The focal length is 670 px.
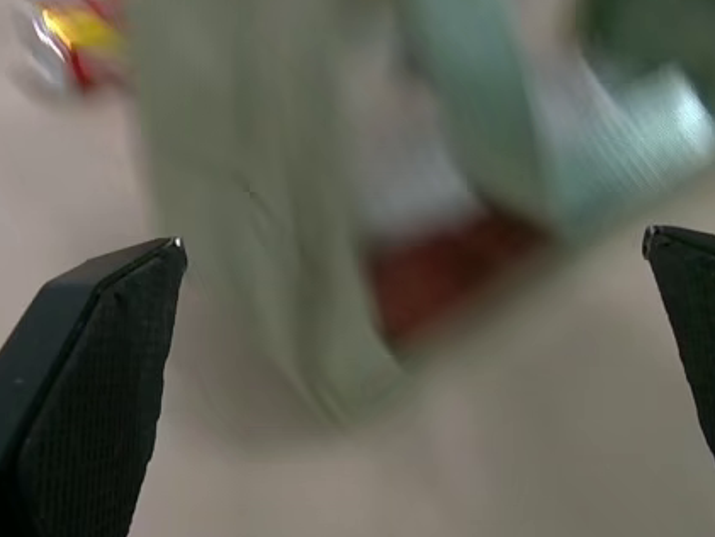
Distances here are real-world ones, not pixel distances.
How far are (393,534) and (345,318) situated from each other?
0.202 feet

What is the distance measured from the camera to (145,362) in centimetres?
8.7

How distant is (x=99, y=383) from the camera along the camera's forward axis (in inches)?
2.82

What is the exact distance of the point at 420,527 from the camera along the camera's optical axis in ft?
0.63

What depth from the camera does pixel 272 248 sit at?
0.17m

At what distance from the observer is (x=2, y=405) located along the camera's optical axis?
2.41 inches

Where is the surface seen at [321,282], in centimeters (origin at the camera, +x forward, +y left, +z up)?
(17.6, 0.9, -0.4)

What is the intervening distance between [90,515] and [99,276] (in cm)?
2.6

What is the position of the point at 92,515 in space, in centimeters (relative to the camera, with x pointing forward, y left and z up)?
(7.0, 2.7, -2.5)

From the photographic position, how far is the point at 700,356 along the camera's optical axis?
0.292 ft

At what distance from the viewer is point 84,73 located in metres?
0.36

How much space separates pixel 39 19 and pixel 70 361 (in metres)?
0.35

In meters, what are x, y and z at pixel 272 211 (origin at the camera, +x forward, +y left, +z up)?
(0.164, 0.021, 0.014)

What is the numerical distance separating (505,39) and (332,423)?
0.13 m

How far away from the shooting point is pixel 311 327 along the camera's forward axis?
0.602ft

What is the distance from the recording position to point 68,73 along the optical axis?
1.179ft
